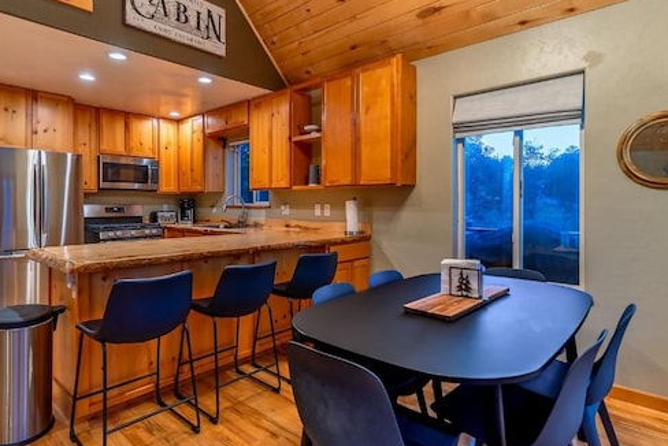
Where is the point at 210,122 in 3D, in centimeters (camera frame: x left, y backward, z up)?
(159, -487, 129)

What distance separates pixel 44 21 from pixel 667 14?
12.8ft

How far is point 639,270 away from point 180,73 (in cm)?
379

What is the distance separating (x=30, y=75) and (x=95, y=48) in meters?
1.15

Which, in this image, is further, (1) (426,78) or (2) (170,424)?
(1) (426,78)

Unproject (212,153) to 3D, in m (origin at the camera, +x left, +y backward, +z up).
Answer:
(1.62, -5.12, 0.93)

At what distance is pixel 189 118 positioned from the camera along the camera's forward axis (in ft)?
16.9

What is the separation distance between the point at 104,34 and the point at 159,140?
8.15 feet

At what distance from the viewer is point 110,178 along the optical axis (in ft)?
15.2

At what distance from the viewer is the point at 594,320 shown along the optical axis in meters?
2.71

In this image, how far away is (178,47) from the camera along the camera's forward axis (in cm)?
318

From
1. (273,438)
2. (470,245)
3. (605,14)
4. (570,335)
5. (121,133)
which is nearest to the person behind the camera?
(570,335)

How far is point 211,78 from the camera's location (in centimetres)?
359

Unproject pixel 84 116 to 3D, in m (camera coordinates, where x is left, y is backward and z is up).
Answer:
(2.97, -4.46, 1.26)

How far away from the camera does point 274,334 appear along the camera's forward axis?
298 centimetres

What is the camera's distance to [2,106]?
11.9 feet

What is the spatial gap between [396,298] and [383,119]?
1.92 metres

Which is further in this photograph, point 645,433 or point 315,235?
point 315,235

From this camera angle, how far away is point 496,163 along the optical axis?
3171 mm

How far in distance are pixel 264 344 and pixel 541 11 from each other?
3.19 metres

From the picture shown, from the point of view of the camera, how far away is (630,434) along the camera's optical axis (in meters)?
2.25

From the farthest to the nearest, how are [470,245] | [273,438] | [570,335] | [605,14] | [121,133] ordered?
[121,133] → [470,245] → [605,14] → [273,438] → [570,335]
